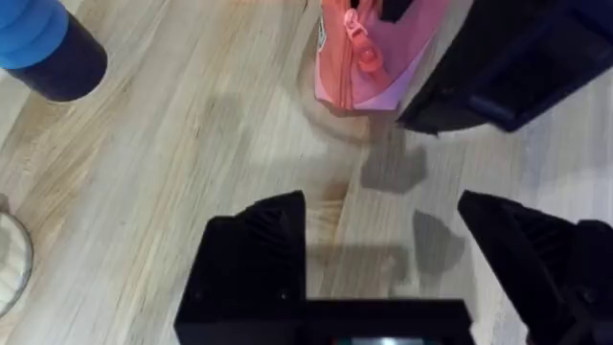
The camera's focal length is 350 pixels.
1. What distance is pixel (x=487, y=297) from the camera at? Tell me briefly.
Pixel (x=487, y=297) has a depth from the camera of 27.9 cm.
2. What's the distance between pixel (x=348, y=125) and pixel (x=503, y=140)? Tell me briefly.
The distance separating pixel (x=348, y=125) and pixel (x=503, y=140) is roughly 13.9 cm.
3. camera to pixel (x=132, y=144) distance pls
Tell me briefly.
Pixel (x=132, y=144) appears at a camera distance of 32.3 cm.
